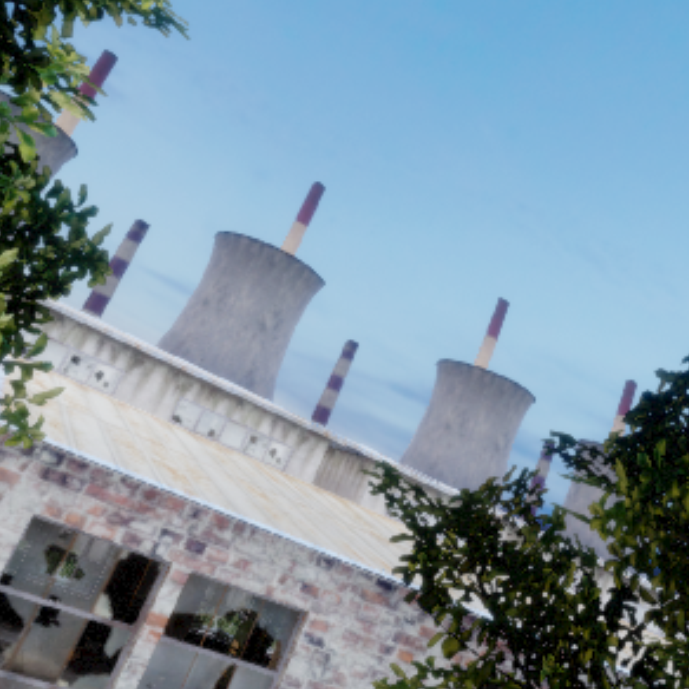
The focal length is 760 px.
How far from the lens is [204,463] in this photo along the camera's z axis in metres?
12.8

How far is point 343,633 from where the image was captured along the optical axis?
10771mm

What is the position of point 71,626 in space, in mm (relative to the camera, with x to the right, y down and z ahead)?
(-6328, 6428, 19818)

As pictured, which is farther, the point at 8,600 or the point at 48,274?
the point at 8,600

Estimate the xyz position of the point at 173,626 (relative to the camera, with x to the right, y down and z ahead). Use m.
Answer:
(-3.80, 6.24, 18.98)

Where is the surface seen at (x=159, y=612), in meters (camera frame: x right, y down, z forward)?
(-2.12, 3.04, 9.74)

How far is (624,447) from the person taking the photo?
8639mm

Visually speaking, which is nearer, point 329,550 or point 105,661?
point 329,550

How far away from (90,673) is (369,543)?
32.8 ft

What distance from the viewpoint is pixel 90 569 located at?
29.1 m

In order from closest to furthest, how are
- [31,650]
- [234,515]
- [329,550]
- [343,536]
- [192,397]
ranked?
[234,515]
[329,550]
[343,536]
[31,650]
[192,397]

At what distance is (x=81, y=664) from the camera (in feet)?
64.2

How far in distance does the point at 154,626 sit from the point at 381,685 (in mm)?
3516

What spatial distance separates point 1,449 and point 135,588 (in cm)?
1398

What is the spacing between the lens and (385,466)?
23.6 feet

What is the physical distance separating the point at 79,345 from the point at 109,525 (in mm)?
22503

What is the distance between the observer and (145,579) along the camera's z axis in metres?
21.7

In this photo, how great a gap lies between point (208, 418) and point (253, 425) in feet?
54.0

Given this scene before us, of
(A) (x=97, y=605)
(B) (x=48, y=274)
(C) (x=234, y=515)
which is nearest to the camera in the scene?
(B) (x=48, y=274)

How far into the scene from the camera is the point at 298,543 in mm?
10190

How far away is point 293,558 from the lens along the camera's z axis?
1046 cm

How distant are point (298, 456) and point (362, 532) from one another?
20948mm
